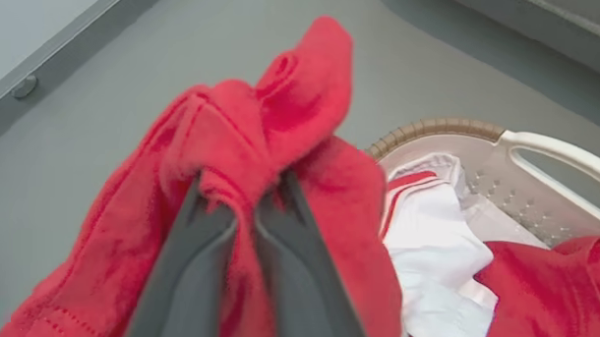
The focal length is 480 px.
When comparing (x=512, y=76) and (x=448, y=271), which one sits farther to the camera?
(x=512, y=76)

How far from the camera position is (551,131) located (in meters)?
0.494

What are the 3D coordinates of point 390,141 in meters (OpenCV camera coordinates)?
(0.062, -0.019, 0.337)

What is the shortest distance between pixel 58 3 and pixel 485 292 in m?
0.497

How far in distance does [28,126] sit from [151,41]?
7.55 inches

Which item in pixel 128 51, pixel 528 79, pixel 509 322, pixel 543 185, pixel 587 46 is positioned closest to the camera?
pixel 509 322

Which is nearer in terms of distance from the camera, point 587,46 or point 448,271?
point 448,271

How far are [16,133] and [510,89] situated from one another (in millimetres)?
574

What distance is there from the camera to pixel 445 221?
0.337 metres

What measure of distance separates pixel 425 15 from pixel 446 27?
0.028 m

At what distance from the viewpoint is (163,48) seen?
1.930 ft

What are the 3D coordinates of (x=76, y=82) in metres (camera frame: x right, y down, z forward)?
(-0.289, -0.112, 0.580)

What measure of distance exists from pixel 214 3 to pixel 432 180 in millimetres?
399

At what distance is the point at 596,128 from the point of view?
491 mm

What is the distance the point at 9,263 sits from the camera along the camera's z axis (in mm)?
484

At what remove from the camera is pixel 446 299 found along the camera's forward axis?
291mm

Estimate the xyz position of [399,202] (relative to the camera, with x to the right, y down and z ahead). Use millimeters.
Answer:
(68, 23, 343)

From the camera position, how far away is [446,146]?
35.2 centimetres

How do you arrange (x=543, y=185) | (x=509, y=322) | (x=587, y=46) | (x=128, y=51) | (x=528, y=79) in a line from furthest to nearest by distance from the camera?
(x=128, y=51) → (x=528, y=79) → (x=587, y=46) → (x=543, y=185) → (x=509, y=322)

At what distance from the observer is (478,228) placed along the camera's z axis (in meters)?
0.386

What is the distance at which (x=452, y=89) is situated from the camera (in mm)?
522

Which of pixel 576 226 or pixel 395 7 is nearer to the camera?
pixel 576 226

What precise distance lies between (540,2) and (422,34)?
0.500ft
